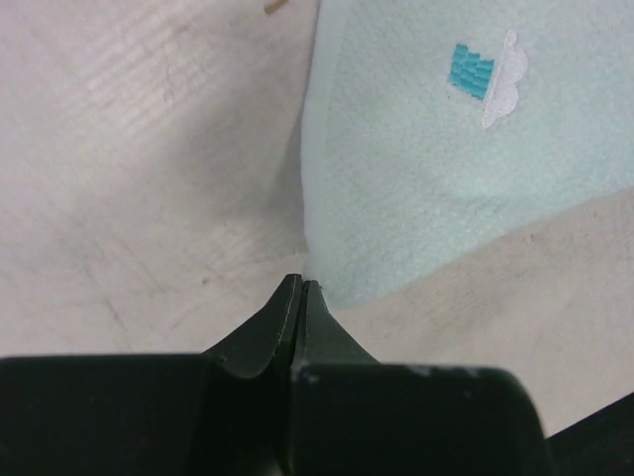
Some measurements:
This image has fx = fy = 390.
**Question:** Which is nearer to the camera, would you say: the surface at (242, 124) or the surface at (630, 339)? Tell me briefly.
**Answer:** The surface at (242, 124) is closer.

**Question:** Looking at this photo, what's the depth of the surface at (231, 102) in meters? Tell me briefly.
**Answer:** Around 0.156 meters.

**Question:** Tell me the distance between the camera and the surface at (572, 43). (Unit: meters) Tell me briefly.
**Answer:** That's 0.161 meters.

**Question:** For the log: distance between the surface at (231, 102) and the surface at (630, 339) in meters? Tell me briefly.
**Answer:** About 0.297 meters apart.

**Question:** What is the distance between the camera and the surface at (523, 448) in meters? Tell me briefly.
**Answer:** 0.029 meters, roughly.

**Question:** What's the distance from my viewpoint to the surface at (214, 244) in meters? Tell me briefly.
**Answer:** Roughly 0.182 meters.

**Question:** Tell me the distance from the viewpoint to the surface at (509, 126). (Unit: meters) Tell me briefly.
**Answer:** About 0.173 meters from the camera.

